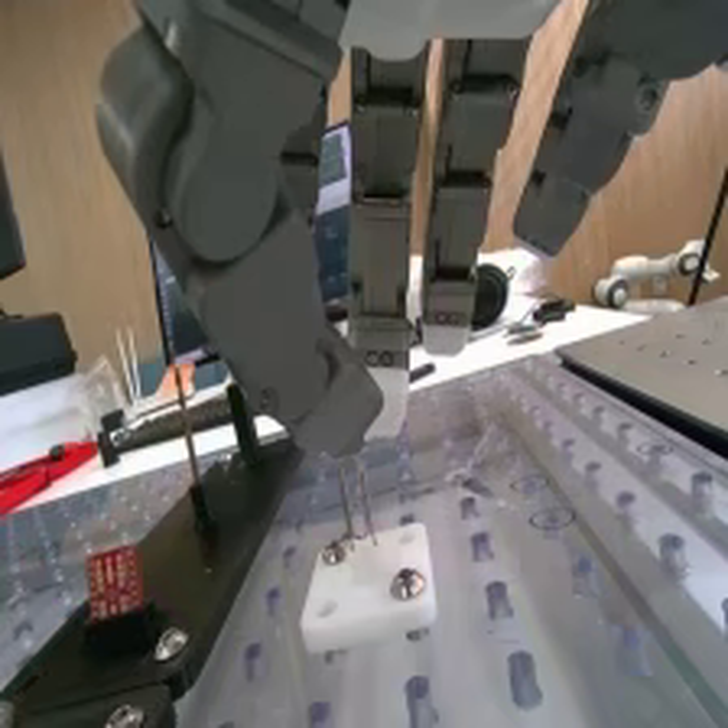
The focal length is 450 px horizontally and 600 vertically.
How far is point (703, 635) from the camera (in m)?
0.099
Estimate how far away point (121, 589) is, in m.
0.151
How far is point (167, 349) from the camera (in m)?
1.069
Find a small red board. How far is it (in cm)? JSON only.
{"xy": [115, 576], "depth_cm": 15.2}
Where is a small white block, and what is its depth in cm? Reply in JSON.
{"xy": [349, 602], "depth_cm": 13.0}
